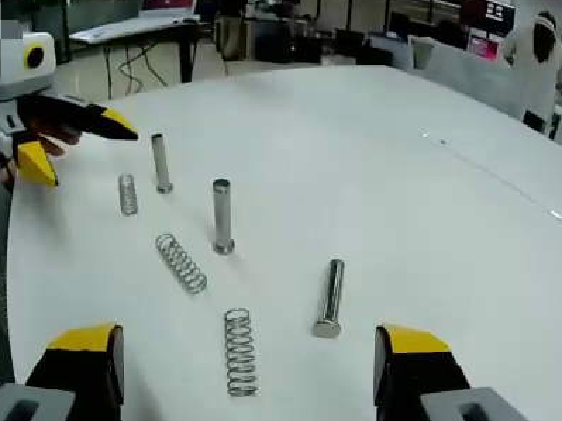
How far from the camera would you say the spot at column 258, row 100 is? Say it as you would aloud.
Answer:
Four hundred eighty-eight millimetres.
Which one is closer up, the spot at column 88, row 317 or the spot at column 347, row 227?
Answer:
The spot at column 88, row 317.
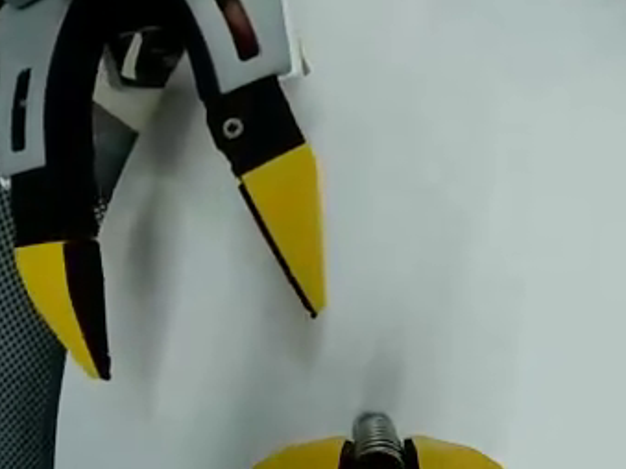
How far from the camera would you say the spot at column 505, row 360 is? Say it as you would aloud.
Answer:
One hundred forty-three millimetres.
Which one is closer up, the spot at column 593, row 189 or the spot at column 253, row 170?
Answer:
The spot at column 253, row 170.
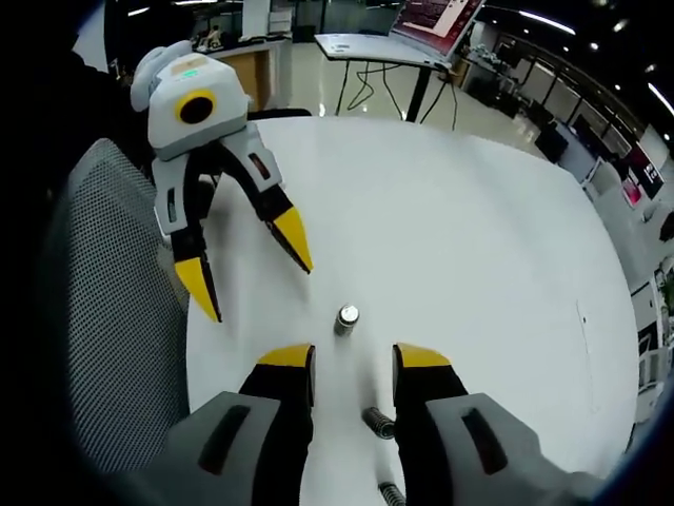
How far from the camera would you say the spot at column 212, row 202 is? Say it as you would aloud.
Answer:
Two hundred fifty-eight millimetres.
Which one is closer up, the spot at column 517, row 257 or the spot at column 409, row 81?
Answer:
The spot at column 517, row 257.
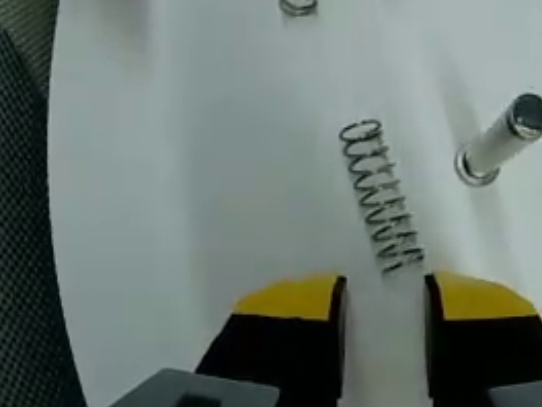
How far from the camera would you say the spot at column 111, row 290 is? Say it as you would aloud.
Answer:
One hundred sixty-eight millimetres.
